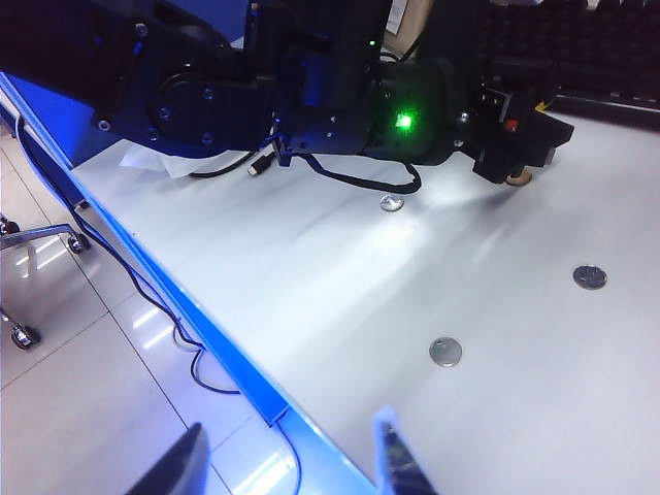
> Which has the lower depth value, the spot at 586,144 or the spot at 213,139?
spot at 213,139
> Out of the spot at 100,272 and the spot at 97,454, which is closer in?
spot at 97,454
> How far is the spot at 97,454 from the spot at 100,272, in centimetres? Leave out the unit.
67.5
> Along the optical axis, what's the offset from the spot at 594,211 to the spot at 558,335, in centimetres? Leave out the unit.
-5.4
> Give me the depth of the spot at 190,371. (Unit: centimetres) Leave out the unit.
129.1
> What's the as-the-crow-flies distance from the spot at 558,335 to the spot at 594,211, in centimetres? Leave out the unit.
10.6
